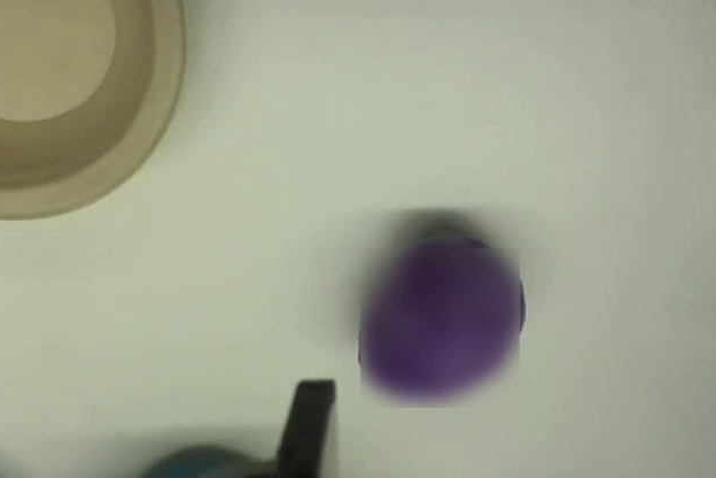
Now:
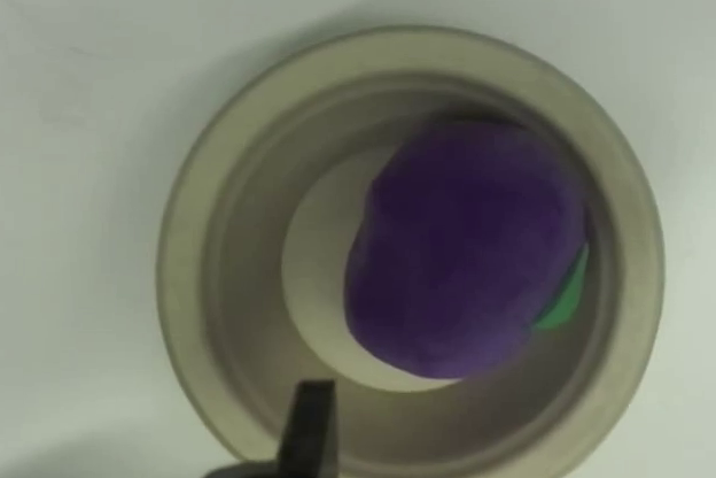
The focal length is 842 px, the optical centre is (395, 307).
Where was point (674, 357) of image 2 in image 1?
[198, 174]
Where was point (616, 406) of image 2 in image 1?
[112, 185]
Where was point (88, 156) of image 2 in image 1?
out of view
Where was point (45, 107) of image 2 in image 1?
out of view
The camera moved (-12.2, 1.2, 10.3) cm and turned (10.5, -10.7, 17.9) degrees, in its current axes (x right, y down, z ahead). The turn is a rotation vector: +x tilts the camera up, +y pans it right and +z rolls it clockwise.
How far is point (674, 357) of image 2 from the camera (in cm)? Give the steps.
In image 1: (198, 174)
Lens distortion: small
Corrected for the turn = (198, 174) rotated by (-10.5, 10.7, -17.9) degrees = (351, 369)
Disparity in x = 351 − 674 = -323 px
Pixels from centre = 351 − 395 = -44 px
Depth = (focal length × move right − pixels from centre × move ahead) ÷ disparity = (842 × (-12.2) − (-44) × 10.3) ÷ (-323) = (-10272.4 − (-453.2)) ÷ (-323) = -9819.2 ÷ (-323) = 30.4 cm
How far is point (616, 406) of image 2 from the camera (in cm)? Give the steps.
In image 1: (112, 185)
Lens distortion: small
Corrected for the turn = (112, 185) rotated by (-10.5, 10.7, -17.9) degrees = (278, 405)
Disparity in x = 278 − 616 = -338 px
Pixels from centre = 278 − 395 = -117 px
Depth = (focal length × move right − pixels from centre × move ahead) ÷ disparity = (842 × (-12.2) − (-117) × 10.3) ÷ (-338) = (-10272.4 − (-1205.1)) ÷ (-338) = -9067.3 ÷ (-338) = 26.8 cm
